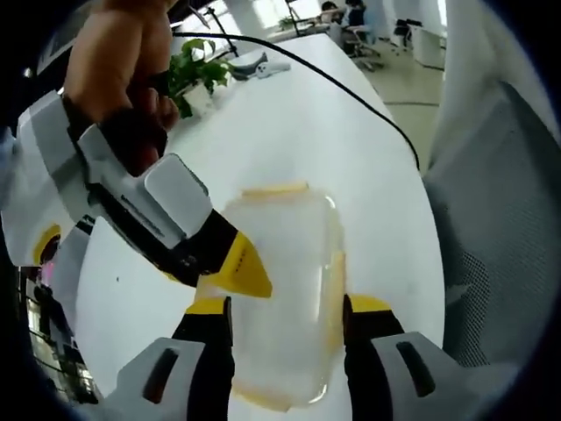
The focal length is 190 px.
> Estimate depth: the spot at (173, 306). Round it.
Roughly 21 centimetres
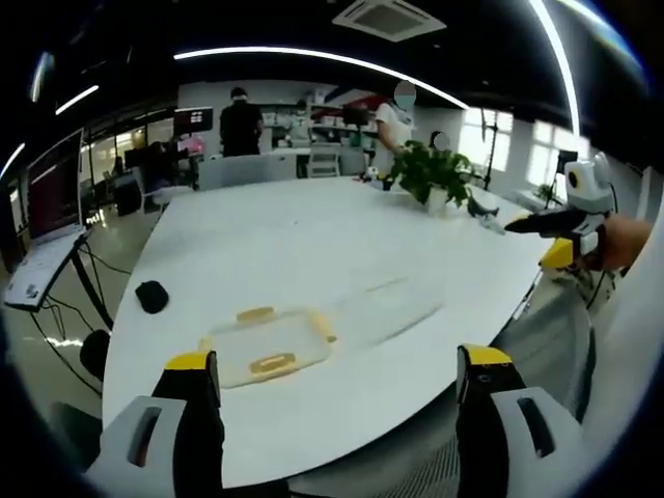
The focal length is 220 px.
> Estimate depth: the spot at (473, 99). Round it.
Roughly 363 centimetres
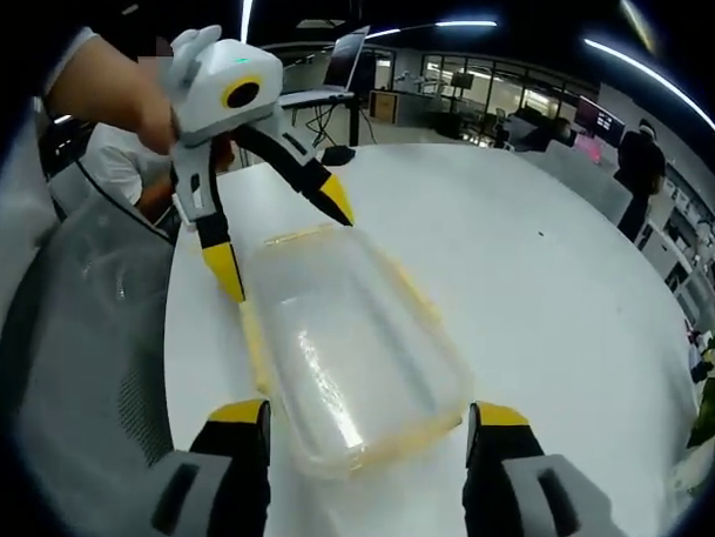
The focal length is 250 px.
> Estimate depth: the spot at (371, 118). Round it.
Roughly 438 centimetres
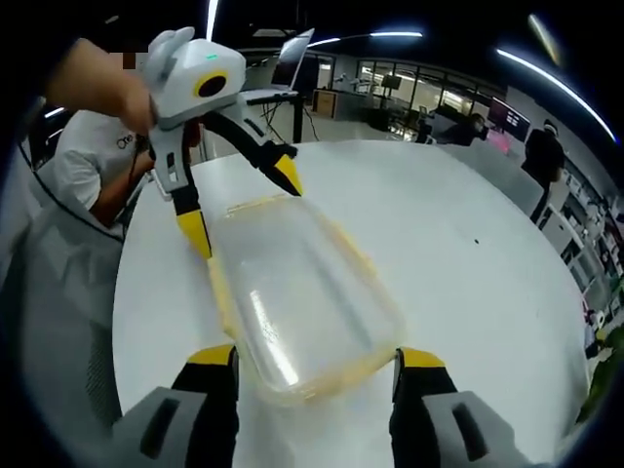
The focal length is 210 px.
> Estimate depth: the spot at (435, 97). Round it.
Roughly 331 centimetres
